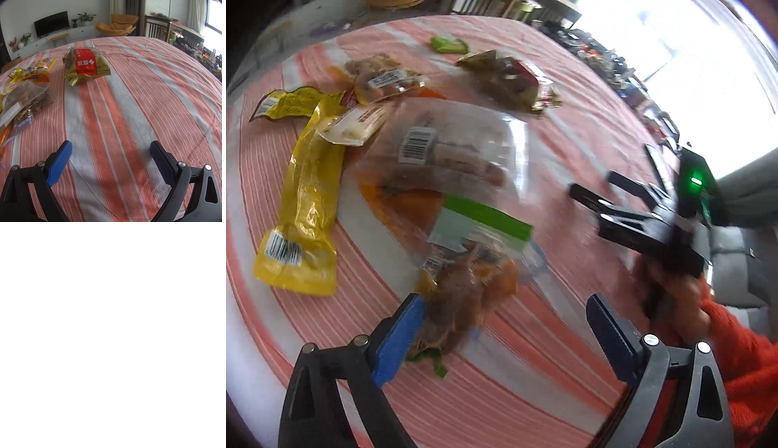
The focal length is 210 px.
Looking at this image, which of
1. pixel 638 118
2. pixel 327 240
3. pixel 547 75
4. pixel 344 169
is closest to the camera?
pixel 327 240

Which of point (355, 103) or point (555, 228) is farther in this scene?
point (555, 228)

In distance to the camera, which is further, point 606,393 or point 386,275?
point 606,393

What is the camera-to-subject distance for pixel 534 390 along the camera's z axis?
0.152 m

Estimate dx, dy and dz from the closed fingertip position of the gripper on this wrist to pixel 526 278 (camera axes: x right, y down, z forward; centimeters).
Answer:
(1.9, 0.1, 4.9)

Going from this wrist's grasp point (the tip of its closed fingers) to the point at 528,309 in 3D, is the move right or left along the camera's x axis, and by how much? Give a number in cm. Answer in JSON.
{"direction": "right", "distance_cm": 2.1}

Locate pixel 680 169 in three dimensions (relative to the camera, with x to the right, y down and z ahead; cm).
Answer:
(14.7, -5.7, 12.6)

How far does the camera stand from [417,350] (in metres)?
0.118

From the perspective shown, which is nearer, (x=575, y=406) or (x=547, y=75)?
(x=575, y=406)

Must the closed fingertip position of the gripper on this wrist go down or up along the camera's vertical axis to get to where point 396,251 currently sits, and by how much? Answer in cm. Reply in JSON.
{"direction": "up", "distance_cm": 2.5}

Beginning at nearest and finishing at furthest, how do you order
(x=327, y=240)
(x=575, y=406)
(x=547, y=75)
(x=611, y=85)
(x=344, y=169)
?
(x=327, y=240) < (x=344, y=169) < (x=575, y=406) < (x=547, y=75) < (x=611, y=85)

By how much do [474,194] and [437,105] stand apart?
0.276 feet

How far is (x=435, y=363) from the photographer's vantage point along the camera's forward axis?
128mm

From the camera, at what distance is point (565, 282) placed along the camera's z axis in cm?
19.7

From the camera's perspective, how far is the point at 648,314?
21.8cm

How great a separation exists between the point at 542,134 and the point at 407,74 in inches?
7.05

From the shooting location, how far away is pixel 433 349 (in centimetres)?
11.8

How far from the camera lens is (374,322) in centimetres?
11.9

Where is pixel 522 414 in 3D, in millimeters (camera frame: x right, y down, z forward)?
(16, 158, 140)

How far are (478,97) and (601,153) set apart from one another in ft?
0.688

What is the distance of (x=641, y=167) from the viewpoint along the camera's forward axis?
37.1 cm

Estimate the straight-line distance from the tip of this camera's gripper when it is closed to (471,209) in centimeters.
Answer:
5.6

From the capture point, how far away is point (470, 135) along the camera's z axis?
5.58 inches

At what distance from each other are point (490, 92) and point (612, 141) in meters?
0.258

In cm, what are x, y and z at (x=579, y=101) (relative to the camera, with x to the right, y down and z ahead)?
(14.5, -26.3, 33.4)

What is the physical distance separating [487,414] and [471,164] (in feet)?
0.636

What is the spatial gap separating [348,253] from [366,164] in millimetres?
68
